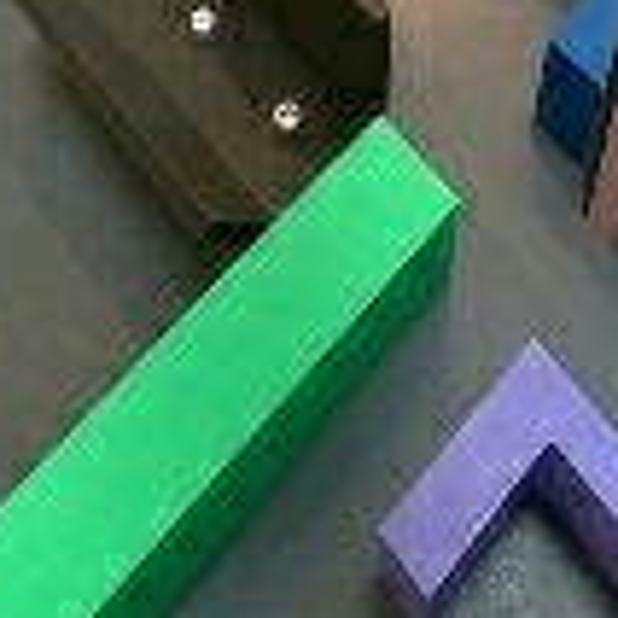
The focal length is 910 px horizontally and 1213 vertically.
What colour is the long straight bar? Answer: Bright green
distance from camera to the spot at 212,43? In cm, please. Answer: 36.0 cm
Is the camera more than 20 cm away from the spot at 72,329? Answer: Yes
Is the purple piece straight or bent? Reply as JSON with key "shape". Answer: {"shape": "bent"}
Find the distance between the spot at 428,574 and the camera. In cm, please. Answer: 25.8 cm
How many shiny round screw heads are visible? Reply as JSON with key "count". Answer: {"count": 2}
